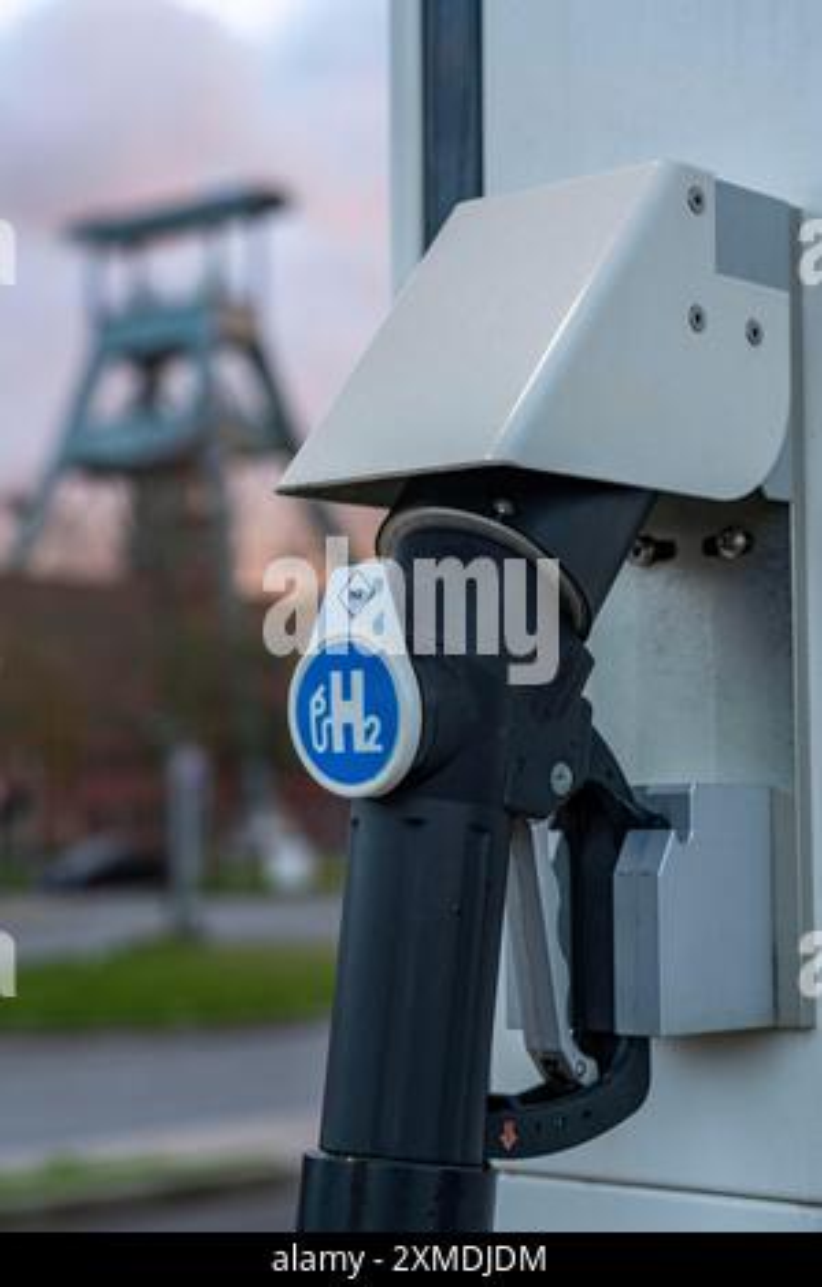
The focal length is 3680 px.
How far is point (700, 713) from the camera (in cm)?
184.5
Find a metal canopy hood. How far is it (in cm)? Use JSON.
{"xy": [582, 343], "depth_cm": 165.5}
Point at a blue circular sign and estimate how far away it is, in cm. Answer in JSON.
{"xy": [354, 718], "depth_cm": 161.8}
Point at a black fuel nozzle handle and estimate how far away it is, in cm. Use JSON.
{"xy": [447, 921], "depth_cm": 161.0}
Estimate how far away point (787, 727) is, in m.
1.802
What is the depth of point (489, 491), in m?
1.639
